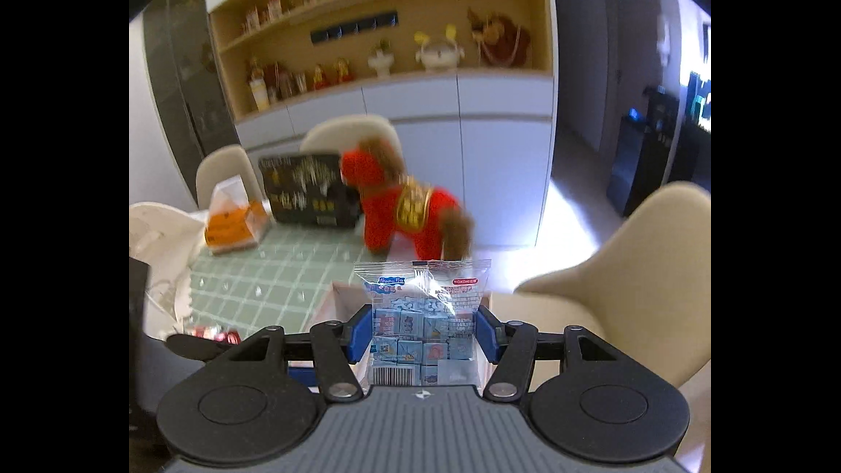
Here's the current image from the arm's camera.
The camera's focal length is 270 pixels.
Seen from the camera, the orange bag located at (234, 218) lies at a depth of 486 mm.
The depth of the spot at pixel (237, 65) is 1026 mm.
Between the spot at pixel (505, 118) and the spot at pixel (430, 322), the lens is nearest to the spot at pixel (430, 322).
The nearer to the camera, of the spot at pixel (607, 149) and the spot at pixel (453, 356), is the spot at pixel (453, 356).
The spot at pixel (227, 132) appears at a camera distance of 1230 mm.
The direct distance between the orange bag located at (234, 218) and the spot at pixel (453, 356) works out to 567 mm.
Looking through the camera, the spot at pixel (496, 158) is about 1165 mm away.
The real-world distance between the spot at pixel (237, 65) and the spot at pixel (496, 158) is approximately 1561 mm.
